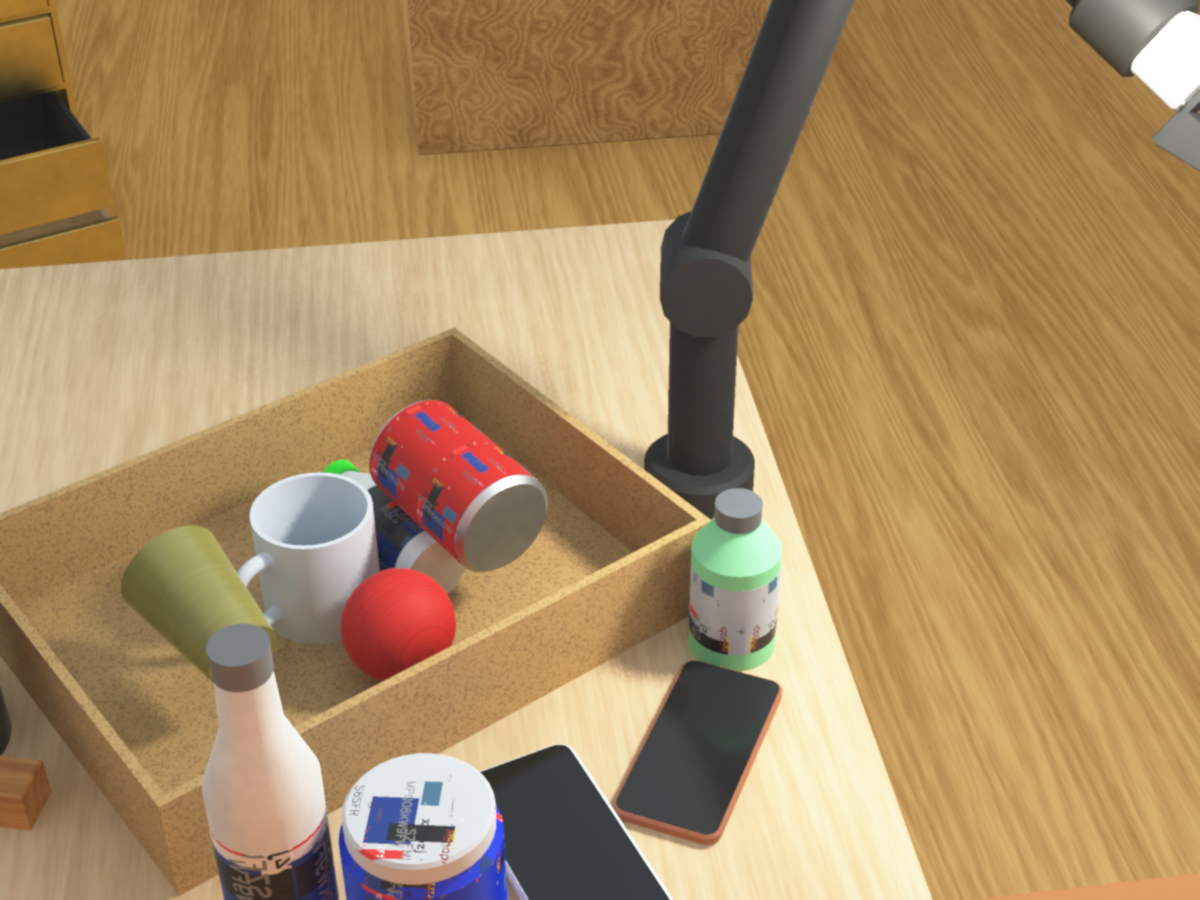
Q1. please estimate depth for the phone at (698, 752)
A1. 1.094 metres

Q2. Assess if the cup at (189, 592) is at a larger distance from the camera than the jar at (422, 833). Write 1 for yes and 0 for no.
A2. 1

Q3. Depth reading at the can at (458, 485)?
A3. 1.138 metres

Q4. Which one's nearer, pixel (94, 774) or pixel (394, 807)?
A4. pixel (394, 807)

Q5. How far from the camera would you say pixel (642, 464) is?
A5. 1.343 metres

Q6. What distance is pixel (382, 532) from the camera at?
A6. 1.209 metres

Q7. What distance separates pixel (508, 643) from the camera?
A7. 1.097 metres

